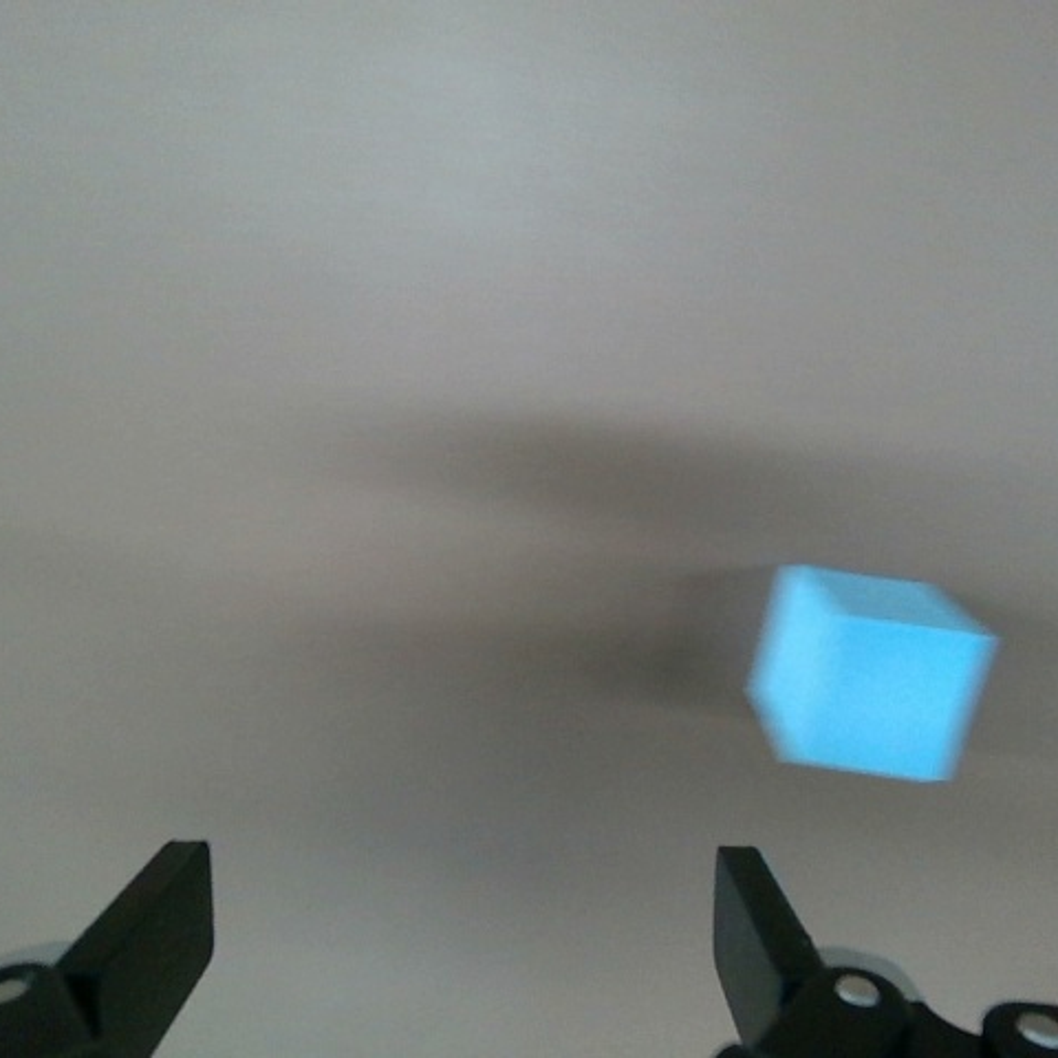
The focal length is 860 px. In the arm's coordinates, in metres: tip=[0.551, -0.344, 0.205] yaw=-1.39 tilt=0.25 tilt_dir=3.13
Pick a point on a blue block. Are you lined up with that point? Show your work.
Blue block: pixel (869, 666)
Where the gripper would land: (517, 530)
Gap right in the image ≈ 0.116 m
Gap up in the image ≈ -0.016 m
Image right, in the arm's axes = (cos(yaw), sin(yaw)) = (cos(-1.39), sin(-1.39)) = (0.180, -0.984)
Image up, in the arm's axes = (-sin(yaw), cos(yaw)) = (0.984, 0.180)
Move = gap right * image right + gap up * image up = 0.116 * (0.180, -0.984) + (-0.016) * (0.984, 0.180) = (0.005, -0.117) m
Target = tip + move = (0.551, -0.344) + (0.005, -0.117) = (0.556, -0.461) m
Distance to move = sqrt(0.005^2 + (-0.117)^2) = 0.117 m
Lined up (within 0.02 m)? 0.117 >= 0.02, so no
